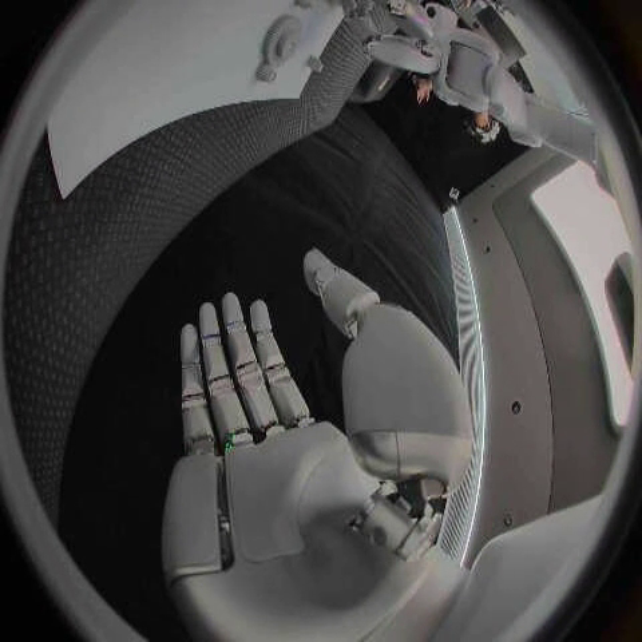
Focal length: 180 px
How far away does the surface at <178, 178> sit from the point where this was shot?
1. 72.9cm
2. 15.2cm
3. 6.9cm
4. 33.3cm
2.
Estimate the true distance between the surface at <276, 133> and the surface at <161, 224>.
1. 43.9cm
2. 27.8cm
2.
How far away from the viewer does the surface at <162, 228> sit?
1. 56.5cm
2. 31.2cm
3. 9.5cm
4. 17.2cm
4.
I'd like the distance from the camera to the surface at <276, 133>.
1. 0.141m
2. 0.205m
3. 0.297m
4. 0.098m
3.
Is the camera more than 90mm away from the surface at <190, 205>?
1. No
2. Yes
2.
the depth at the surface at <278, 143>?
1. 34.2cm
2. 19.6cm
1.
